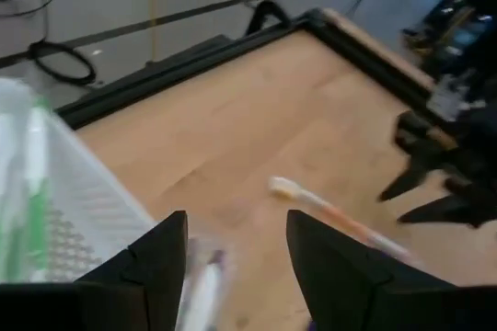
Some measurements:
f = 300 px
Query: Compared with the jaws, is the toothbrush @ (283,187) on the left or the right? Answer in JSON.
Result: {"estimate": "right"}
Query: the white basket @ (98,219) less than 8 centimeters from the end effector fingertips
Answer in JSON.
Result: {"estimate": false}
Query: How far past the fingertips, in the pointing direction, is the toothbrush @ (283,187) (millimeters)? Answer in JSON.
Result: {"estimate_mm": 225}
